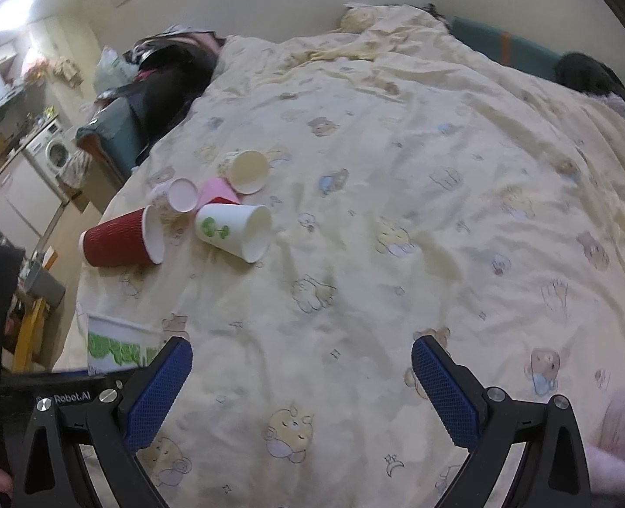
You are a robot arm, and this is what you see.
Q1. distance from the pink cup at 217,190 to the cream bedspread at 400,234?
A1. 252 mm

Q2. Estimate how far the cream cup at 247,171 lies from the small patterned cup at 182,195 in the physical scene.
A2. 108 mm

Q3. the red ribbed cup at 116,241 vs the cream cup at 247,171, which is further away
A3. the cream cup

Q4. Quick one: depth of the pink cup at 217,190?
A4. 353 mm

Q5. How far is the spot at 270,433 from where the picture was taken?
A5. 202 mm

